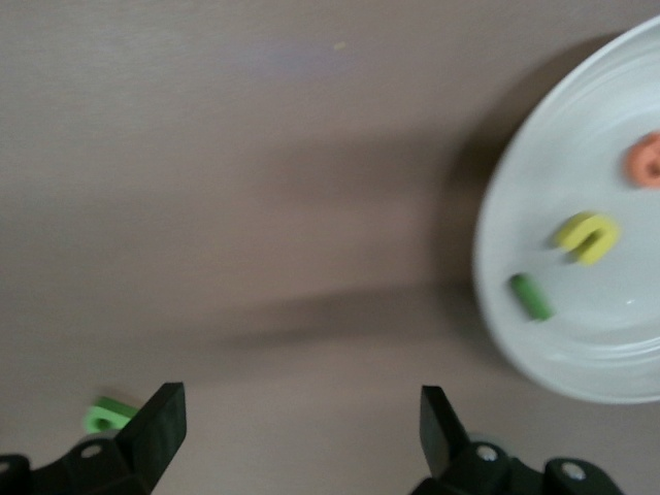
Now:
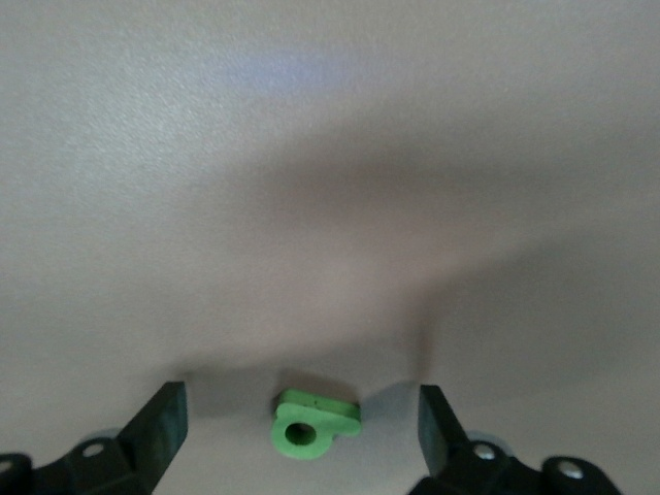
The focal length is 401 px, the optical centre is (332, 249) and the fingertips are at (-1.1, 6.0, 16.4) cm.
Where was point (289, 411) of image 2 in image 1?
[97, 411]
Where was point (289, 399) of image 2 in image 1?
[98, 404]
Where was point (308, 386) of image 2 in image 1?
[115, 396]
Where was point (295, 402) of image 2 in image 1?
[102, 406]
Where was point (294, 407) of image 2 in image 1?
[101, 409]
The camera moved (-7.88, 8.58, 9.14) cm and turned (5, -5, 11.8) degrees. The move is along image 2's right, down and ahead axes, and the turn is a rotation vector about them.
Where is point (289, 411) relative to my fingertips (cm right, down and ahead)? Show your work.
Same point in image 1: (97, 411)
Lens distortion: small
Without the rotation = (97, 411) rotated by (-5, 5, -11.8) degrees = (173, 487)
Parallax in x = 173 − 289 = -116 px
Pixels from centre = 173 − 332 = -159 px
Depth = (focal length × move right − pixels from centre × move ahead) / parallax = (401 × (-7.88) − (-159) × 9.14) / (-116) = (-3159.88 − (-1453.26)) / (-116) = -1706.62 / (-116) = 14.7 cm
Right of the camera = (x − centre x) × depth / focal length = (289 − 332) × 14.7 / 401 = -1.6 cm
Down from the camera = (y − centre y) × depth / focal length = (411 − 249) × 14.7 / 401 = 5.9 cm
Offset = (right, down, depth) − fingertips = (-1.6, 5.9, 14.7) − (-1.1, 6.0, 16.4) = (-0.5, -0.1, -1.7) cm
Would the fingertips close on that exact spot? yes
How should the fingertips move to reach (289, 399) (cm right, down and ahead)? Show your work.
Same point in image 1: (98, 404)
Lens distortion: small
Without the rotation = (98, 404) rotated by (-5, 5, -11.8) degrees = (173, 480)
Parallax in x = 173 − 289 = -116 px
Pixels from centre = 173 − 332 = -159 px
Depth = (focal length × move right − pixels from centre × move ahead) / parallax = (401 × (-7.88) − (-159) × 9.14) / (-116) = (-3159.88 − (-1453.26)) / (-116) = -1706.62 / (-116) = 14.7 cm
Right of the camera = (x − centre x) × depth / focal length = (289 − 332) × 14.7 / 401 = -1.6 cm
Down from the camera = (y − centre y) × depth / focal length = (399 − 249) × 14.7 / 401 = 5.5 cm
Offset = (right, down, depth) − fingertips = (-1.6, 5.5, 14.7) − (-1.1, 6.0, 16.4) = (-0.5, -0.5, -1.7) cm
Would the fingertips close on that exact spot? yes
